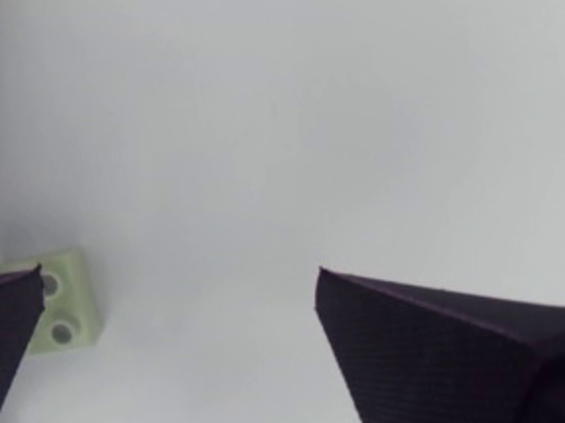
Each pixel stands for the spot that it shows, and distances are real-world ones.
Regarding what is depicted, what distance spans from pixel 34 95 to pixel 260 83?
0.269 ft

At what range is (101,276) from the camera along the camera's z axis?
0.480 feet

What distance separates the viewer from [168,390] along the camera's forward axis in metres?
0.15

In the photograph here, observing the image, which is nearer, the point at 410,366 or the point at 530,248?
the point at 410,366

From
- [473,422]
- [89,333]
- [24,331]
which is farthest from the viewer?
[89,333]

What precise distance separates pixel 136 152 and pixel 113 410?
0.10 m

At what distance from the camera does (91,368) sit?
0.15 meters

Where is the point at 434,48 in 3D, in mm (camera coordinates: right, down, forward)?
(65, -64, 168)

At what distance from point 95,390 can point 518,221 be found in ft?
0.61

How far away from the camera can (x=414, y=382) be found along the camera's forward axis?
0.07 m

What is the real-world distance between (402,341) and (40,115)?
0.14 m

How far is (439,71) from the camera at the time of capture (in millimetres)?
169

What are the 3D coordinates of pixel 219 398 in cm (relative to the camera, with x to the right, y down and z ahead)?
(-2.1, 7.1, 15.8)

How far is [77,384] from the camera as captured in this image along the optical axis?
0.15 metres

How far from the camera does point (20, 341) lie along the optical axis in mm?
84

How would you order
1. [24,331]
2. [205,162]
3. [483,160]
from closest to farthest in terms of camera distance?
[24,331], [205,162], [483,160]

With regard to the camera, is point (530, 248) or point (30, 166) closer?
point (30, 166)

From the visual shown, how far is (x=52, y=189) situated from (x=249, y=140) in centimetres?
7.2

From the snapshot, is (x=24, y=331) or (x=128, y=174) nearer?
(x=24, y=331)

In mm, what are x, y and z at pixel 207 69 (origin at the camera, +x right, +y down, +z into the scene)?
(-25, -50, 150)

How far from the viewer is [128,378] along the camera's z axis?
0.494ft

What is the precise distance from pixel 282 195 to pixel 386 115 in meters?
0.05

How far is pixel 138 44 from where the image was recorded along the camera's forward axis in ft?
0.47
